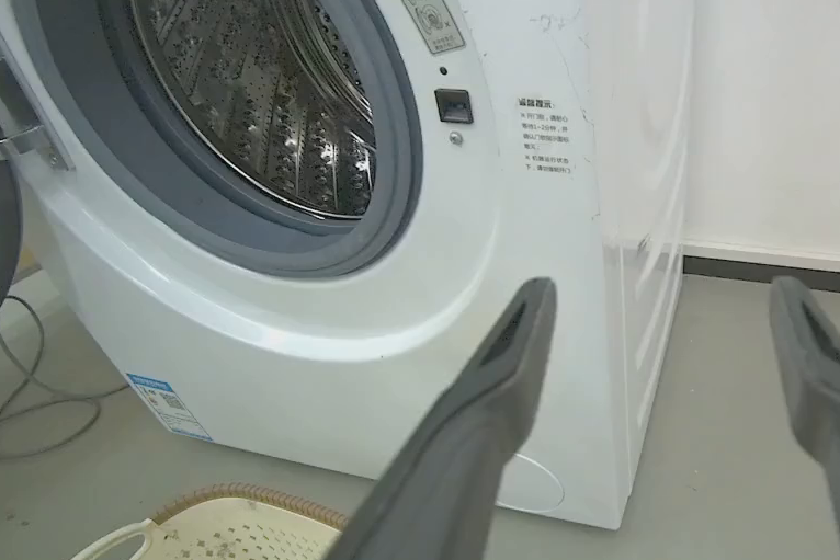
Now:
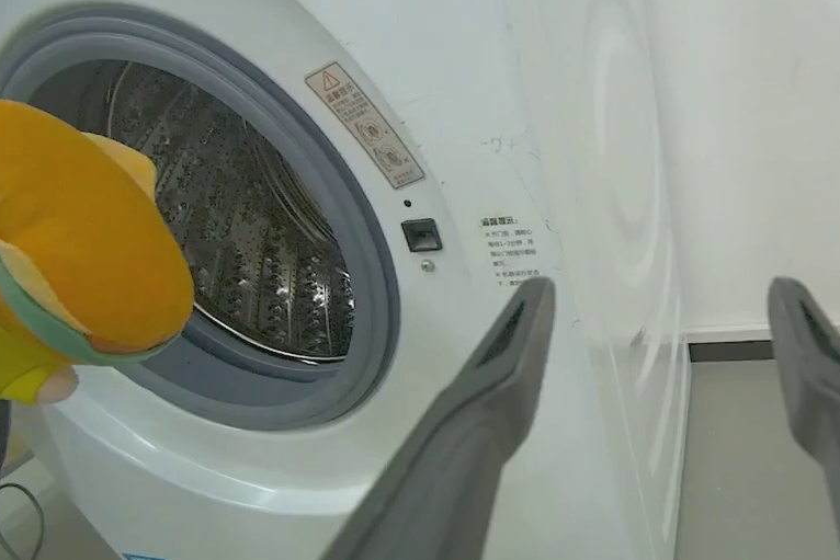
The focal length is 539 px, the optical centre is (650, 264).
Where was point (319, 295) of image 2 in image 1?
[327, 152]
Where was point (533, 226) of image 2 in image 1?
[570, 113]
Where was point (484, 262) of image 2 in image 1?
[515, 143]
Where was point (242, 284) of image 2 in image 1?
[252, 130]
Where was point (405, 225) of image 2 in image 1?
[438, 93]
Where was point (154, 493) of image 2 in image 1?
[161, 321]
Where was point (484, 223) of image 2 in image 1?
[521, 102]
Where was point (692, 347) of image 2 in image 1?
[686, 260]
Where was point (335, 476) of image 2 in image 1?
[341, 326]
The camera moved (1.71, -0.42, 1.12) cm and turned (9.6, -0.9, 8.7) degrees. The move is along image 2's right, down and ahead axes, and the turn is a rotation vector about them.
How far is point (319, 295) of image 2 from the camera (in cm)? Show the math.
Same point in image 1: (327, 152)
Lens distortion: small
Without the rotation = (327, 152) rotated by (-9.6, 0.9, -8.7) degrees = (336, 292)
Shift in x = 336 - 319 = 17 px
Pixels from centre = 336 - 650 = -314 px
Depth = (focal length * move right - pixels from centre * move ahead) / shift = (539 * 1.71 - (-314) * 1.12) / 17 = (921.69 - (-351.68)) / 17 = 1273.37 / 17 = 74.9 cm
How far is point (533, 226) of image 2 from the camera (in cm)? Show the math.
Same point in image 1: (570, 113)
Lens distortion: small
Without the rotation = (570, 113) rotated by (-9.6, 0.9, -8.7) degrees = (566, 219)
Shift in x = 566 - 533 = 33 px
Pixels from centre = 566 - 650 = -84 px
Depth = (focal length * move right - pixels from centre * move ahead) / shift = (539 * 1.71 - (-84) * 1.12) / 33 = (921.69 - (-94.08)) / 33 = 1015.77 / 33 = 30.8 cm
